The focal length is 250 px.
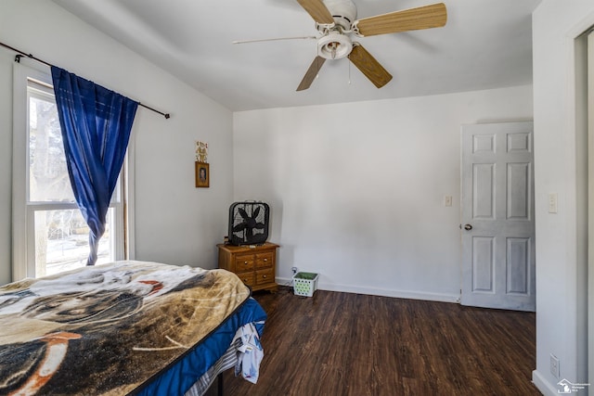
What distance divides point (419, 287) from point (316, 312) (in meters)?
1.30

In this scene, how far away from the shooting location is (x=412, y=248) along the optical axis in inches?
120

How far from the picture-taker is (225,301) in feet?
4.08

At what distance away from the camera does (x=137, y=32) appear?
1.89m

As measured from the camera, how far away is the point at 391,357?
1.91 m

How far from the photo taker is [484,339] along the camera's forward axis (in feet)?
7.00

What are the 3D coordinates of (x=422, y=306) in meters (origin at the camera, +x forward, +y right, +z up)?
(2.81, 1.39, -1.20)

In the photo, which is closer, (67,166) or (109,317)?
(109,317)

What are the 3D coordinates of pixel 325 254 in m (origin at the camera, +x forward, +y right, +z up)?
(3.34, 0.37, -0.74)

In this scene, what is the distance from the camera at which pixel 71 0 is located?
1582 mm

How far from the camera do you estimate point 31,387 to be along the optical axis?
62cm

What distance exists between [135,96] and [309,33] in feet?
5.02

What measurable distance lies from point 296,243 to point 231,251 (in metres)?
0.92

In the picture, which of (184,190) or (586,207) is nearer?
(586,207)

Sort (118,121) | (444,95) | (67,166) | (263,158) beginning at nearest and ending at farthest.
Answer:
1. (67,166)
2. (118,121)
3. (444,95)
4. (263,158)

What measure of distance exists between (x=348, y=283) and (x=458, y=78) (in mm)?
2581

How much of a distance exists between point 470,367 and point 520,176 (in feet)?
6.54

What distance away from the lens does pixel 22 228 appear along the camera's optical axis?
4.79 feet

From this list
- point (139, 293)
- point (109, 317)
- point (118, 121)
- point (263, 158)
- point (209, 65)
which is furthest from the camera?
point (263, 158)

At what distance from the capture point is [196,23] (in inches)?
69.7

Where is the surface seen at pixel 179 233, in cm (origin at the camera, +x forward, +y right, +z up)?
(264, -122, -37)

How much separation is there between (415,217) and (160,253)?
279cm

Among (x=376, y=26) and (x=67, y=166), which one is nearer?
(x=376, y=26)
